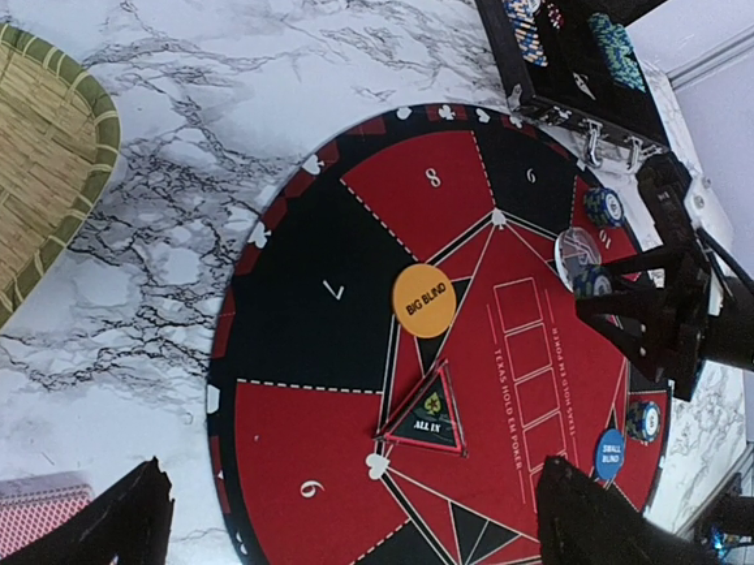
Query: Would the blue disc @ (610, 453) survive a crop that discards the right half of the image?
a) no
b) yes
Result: a) no
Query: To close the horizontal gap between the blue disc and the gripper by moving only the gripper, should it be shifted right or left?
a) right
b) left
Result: a) right
